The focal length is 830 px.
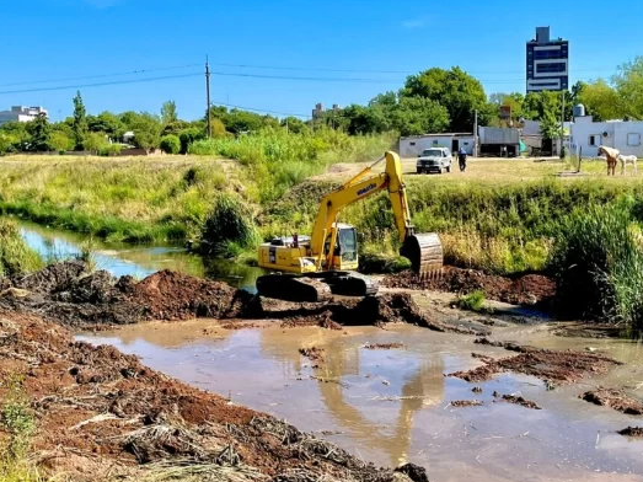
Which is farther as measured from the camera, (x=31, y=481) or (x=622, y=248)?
(x=622, y=248)

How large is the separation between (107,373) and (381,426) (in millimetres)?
4374

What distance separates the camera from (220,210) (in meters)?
33.9

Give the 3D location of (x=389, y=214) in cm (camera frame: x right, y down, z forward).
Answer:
(260, -101, 3196)

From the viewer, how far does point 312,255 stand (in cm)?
2095

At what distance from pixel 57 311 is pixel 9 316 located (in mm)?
2475

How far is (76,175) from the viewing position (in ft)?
186

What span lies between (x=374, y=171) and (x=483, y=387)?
111 ft

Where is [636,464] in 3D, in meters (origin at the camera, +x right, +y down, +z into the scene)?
(3.99, 2.83, 10.49)

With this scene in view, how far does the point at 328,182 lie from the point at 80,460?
32.2 metres

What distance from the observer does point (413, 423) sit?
1239 centimetres

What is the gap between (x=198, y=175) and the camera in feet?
155

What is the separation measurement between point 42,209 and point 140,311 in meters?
30.8

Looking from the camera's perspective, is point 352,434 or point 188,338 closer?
point 352,434

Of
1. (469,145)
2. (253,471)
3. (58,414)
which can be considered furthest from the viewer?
(469,145)

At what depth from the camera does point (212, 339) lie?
18306 mm

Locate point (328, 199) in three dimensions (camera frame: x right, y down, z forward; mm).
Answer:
(179, -990, 20063)

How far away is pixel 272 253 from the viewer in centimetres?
2169

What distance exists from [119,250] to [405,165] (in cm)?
2407

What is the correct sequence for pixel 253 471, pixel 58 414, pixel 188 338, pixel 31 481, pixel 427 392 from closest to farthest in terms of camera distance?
pixel 31 481 → pixel 253 471 → pixel 58 414 → pixel 427 392 → pixel 188 338

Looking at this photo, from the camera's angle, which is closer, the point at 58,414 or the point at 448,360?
the point at 58,414

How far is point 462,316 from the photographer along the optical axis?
20.3 m

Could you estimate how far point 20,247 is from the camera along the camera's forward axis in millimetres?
24353
